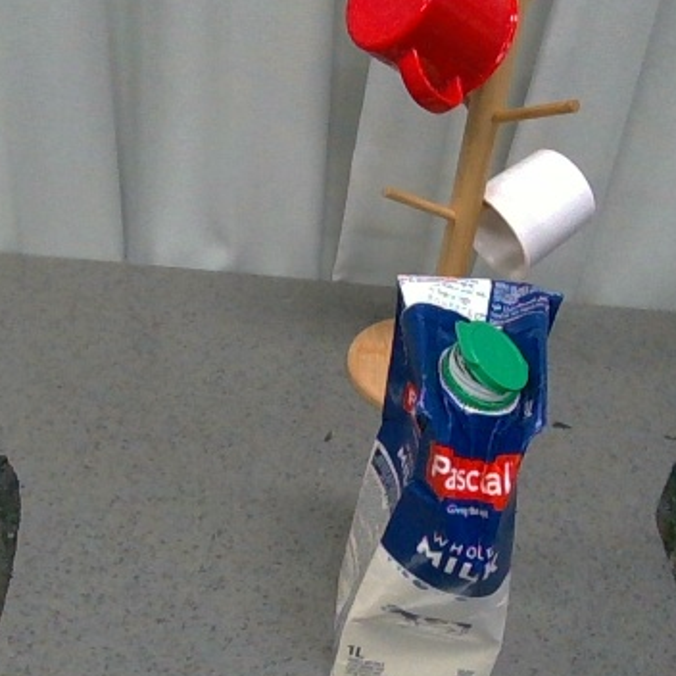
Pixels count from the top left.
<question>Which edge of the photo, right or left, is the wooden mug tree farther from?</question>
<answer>Left.</answer>
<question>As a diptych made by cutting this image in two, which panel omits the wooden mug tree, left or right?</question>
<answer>Left.</answer>
